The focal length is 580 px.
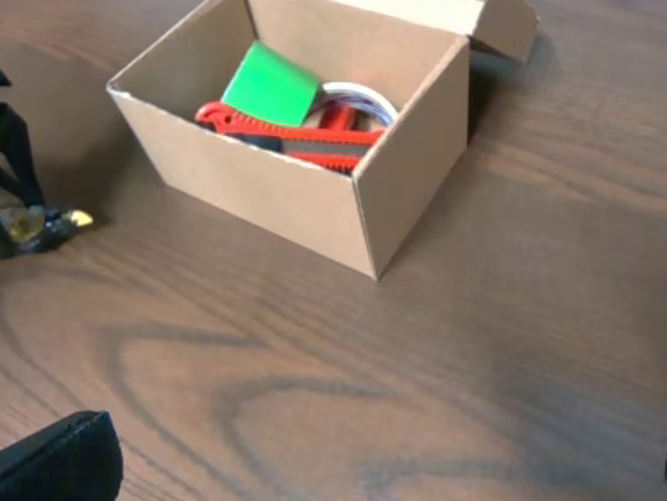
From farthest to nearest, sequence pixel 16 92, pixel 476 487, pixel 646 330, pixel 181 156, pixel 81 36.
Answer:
pixel 81 36 → pixel 16 92 → pixel 181 156 → pixel 646 330 → pixel 476 487

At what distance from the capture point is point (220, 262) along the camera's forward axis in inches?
16.14

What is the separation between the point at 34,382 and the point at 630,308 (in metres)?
0.37

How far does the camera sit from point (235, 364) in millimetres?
363

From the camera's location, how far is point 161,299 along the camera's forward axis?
40.1cm

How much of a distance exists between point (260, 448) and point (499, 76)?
0.34m

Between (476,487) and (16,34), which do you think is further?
(16,34)

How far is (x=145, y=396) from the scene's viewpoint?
36.1 centimetres

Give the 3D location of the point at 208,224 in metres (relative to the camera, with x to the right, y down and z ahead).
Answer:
(-0.089, -0.019, 0.432)

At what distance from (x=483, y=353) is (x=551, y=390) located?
4.3 cm

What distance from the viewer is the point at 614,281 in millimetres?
346

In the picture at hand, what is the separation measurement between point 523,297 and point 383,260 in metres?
0.09

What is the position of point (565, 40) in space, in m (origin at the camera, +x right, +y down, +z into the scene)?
(0.203, -0.183, 0.484)

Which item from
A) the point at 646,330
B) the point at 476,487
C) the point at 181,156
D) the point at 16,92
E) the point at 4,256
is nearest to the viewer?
the point at 476,487

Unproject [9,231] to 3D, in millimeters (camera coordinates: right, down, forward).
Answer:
(-214, -13, 408)

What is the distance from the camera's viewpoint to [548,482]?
290mm

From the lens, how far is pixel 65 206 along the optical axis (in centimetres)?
46.8

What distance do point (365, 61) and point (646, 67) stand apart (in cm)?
23.4

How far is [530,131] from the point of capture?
430 mm

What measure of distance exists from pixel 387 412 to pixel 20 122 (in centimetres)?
28.8

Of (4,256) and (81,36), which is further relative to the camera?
(81,36)

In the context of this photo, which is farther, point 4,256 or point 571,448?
point 4,256

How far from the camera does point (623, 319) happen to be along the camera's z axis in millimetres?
331
